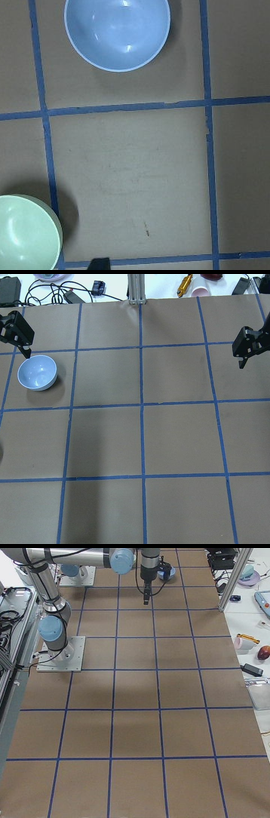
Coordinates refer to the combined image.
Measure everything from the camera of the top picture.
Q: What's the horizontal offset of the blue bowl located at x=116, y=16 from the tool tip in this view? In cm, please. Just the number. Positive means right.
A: -11
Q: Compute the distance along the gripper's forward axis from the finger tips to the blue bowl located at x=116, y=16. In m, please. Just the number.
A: 0.35
